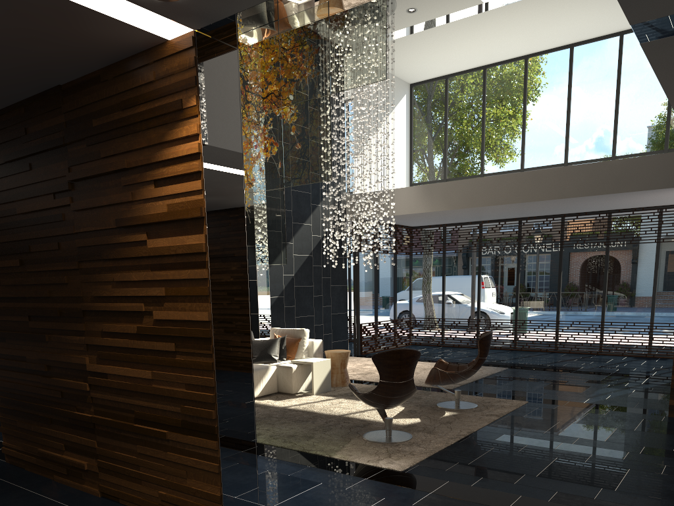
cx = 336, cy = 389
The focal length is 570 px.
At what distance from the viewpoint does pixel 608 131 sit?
35.3ft

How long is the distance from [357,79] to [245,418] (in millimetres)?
2369

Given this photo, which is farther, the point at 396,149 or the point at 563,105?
the point at 396,149

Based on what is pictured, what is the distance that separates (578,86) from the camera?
10.9 m

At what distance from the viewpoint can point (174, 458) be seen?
11.7 feet

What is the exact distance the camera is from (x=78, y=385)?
4.07 m

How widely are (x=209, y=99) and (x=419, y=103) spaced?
37.0 feet

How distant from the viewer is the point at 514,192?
9.69 m

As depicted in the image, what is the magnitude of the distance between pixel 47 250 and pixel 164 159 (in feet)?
4.73

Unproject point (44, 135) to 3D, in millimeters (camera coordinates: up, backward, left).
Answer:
(1727, -3862, 1991)

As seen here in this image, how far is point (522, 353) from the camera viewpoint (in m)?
11.9

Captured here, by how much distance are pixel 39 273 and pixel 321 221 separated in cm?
723

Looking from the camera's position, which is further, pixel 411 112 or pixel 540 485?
pixel 411 112

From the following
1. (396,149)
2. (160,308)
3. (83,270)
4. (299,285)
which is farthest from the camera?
(396,149)

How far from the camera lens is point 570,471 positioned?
4527mm

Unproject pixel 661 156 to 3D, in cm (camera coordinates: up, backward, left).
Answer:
(343, -837, -478)

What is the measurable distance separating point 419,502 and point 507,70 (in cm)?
1101

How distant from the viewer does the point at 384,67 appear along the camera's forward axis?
12.0ft

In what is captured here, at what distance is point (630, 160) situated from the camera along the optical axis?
861 cm

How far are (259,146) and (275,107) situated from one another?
31 cm

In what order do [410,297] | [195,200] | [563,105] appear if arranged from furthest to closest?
[410,297], [563,105], [195,200]

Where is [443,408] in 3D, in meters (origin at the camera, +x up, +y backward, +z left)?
(-0.22, -6.82, -1.28)

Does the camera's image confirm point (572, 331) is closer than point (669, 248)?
No
